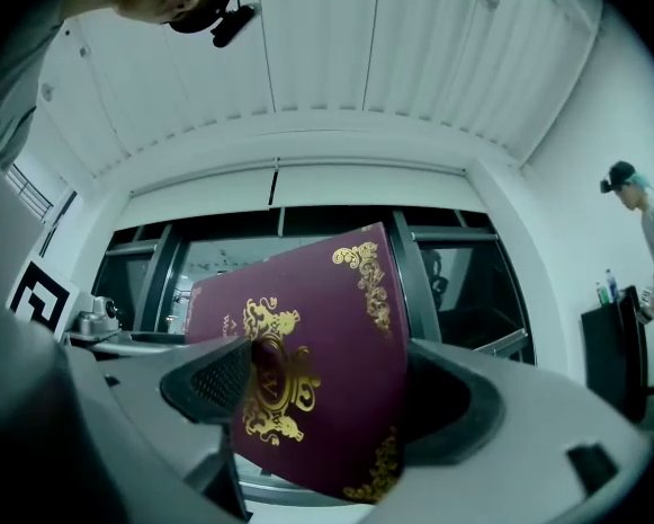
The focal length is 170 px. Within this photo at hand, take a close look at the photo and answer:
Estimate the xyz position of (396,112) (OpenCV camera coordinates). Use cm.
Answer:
(60.8, -127.9, 111.2)

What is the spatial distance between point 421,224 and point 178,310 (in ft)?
6.248

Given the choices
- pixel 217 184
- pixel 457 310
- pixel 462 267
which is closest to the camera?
pixel 457 310

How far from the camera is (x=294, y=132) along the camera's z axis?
1056mm

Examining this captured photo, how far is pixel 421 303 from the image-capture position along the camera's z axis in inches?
32.09

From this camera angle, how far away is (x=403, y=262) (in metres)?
0.981

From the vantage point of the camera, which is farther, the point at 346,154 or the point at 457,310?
the point at 346,154

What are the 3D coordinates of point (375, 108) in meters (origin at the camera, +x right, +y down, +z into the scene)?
(0.413, -1.276, 1.101)

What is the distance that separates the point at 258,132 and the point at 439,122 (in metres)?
1.604

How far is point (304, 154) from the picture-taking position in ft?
3.917

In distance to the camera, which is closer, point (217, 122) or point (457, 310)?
point (457, 310)

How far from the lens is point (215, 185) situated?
1.120m

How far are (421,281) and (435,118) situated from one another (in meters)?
1.506

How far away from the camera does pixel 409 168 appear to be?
125.1 cm

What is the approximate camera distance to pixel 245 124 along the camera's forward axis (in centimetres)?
105.8

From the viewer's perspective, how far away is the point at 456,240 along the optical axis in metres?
1.016

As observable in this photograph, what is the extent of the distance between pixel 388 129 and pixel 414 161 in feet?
1.177

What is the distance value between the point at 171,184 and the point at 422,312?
2189 mm

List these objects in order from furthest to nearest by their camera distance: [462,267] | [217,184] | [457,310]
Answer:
[217,184]
[462,267]
[457,310]

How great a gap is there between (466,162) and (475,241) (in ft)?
2.704

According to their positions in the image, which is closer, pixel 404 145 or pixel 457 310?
pixel 457 310

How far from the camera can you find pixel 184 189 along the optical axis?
43.83 inches

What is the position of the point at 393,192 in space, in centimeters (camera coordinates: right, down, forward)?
(46.6, -48.7, 109.7)
